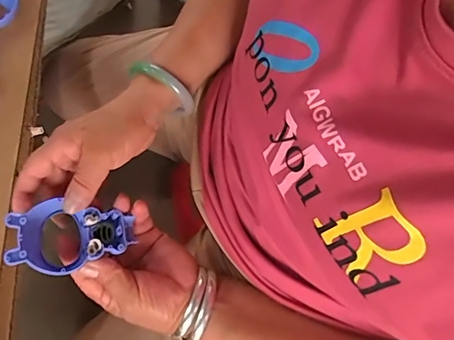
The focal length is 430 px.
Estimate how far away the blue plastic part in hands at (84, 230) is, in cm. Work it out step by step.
Edge pixels: (5, 224), (133, 230)
Real size ≈ 10.6 cm
Apparent size = √((133 - 5)² + (230 - 224)²) = 128 px
Distance = focal length · real size / apparent size = 430 · 10.6 / 128 = 35.6 cm
